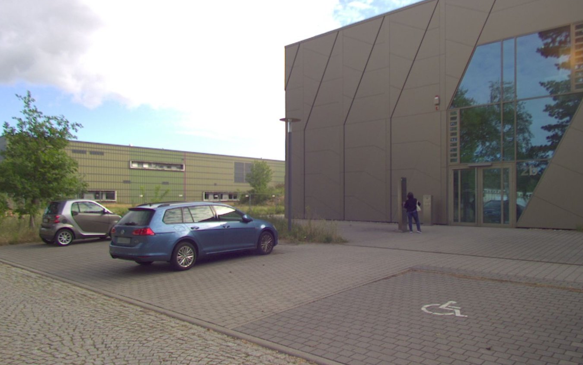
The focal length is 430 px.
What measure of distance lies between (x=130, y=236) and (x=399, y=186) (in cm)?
1041

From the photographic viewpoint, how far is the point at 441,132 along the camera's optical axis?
61.7 ft

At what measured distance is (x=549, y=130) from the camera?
3894 cm

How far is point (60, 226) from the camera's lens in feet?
48.1

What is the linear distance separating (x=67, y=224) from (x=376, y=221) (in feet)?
43.6

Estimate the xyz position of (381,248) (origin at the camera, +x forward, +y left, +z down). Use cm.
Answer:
(1228, -258, 183)

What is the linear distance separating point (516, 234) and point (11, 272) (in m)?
15.0

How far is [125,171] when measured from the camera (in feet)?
244

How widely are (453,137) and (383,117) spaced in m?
3.58

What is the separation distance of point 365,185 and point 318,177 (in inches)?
120

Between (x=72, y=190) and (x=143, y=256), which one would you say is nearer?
(x=143, y=256)

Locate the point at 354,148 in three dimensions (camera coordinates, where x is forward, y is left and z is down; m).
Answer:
(21.99, -3.25, -1.69)

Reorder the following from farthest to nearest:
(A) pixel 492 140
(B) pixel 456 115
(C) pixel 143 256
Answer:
(A) pixel 492 140 → (B) pixel 456 115 → (C) pixel 143 256

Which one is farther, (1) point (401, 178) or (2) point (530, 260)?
(1) point (401, 178)

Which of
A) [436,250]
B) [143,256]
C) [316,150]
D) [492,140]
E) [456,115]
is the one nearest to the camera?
[143,256]

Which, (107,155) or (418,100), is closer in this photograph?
(418,100)

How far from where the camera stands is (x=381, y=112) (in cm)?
2092

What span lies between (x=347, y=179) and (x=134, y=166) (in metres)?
61.2

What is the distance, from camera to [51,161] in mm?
18124

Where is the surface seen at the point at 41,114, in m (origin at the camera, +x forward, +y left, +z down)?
(17.24, 9.85, -2.58)

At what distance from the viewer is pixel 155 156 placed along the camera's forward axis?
3088 inches

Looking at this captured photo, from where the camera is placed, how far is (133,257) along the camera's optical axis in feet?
29.6

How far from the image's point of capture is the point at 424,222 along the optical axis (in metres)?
18.5
